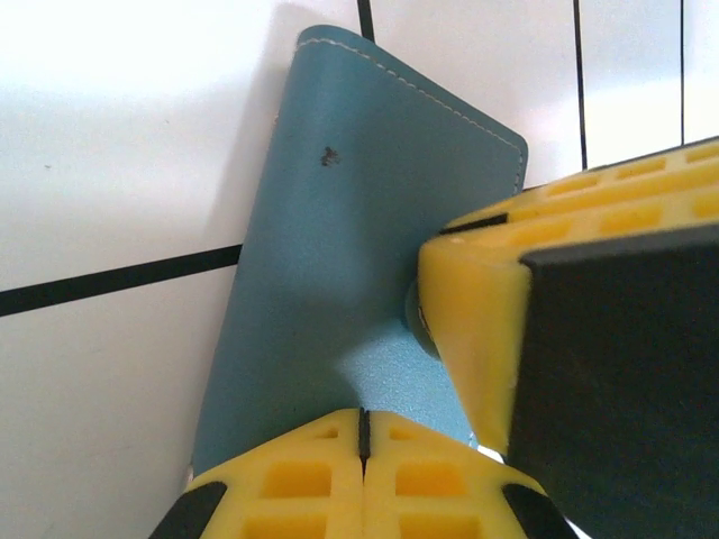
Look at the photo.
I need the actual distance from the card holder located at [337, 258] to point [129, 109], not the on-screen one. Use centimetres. 4.6 cm
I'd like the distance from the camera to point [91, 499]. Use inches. 3.1 in
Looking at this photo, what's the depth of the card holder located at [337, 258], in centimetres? 8.5 cm
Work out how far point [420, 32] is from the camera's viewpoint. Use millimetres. 117 mm
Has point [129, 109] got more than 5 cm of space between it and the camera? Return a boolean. true
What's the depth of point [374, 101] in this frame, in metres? 0.086 m
